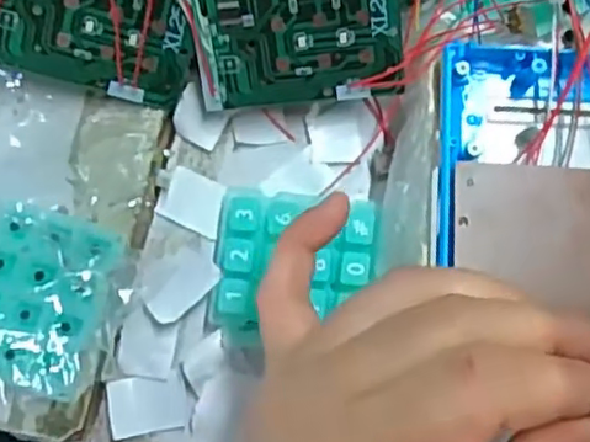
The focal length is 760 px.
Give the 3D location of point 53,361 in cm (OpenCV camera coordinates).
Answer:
(-8.2, 4.8, 27.0)

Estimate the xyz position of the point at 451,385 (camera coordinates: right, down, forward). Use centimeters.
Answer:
(3.5, 3.7, 16.9)

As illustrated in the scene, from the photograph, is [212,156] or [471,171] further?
[212,156]

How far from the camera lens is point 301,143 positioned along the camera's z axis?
29.7 cm

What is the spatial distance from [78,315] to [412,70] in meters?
0.146

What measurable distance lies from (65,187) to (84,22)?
0.198 feet

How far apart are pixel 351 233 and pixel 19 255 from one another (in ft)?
0.386

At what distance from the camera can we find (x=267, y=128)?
0.977 feet

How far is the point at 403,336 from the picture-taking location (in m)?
0.191

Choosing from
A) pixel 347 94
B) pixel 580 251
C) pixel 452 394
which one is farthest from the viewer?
pixel 347 94

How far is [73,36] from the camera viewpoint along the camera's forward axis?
27.0 centimetres

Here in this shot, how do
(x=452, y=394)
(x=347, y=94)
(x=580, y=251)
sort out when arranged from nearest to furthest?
1. (x=452, y=394)
2. (x=580, y=251)
3. (x=347, y=94)

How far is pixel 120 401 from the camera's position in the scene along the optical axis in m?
0.280

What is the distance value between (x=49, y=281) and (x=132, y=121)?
0.065 meters

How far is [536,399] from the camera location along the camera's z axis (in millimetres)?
173

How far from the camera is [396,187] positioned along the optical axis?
26.7 cm

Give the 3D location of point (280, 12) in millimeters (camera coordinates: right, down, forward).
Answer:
(-5, -73, 265)

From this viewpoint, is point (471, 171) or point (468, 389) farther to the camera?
point (471, 171)

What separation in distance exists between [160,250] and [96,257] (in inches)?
1.14

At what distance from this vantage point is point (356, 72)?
0.273m

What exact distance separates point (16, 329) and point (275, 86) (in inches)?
4.85

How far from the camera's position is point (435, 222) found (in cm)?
25.2
